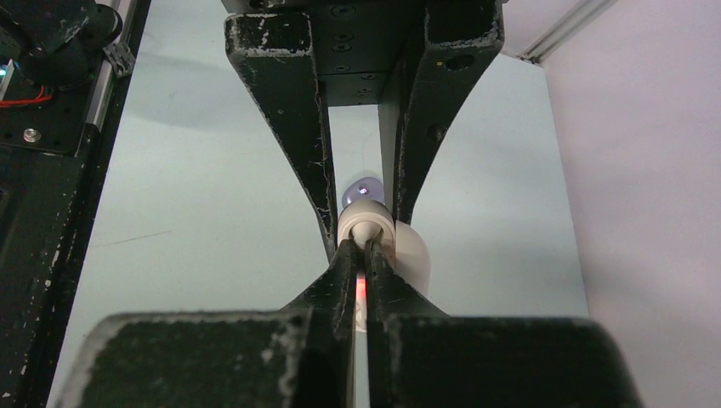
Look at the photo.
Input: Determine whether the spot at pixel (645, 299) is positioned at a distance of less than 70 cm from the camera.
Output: Yes.
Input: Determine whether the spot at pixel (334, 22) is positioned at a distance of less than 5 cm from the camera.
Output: No.
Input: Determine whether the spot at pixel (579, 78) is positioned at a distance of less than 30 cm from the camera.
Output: No.
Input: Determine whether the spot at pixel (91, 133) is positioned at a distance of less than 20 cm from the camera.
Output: No.
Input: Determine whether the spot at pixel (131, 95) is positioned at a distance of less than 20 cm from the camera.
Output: No.
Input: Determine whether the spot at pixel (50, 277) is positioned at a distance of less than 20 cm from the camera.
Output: No.
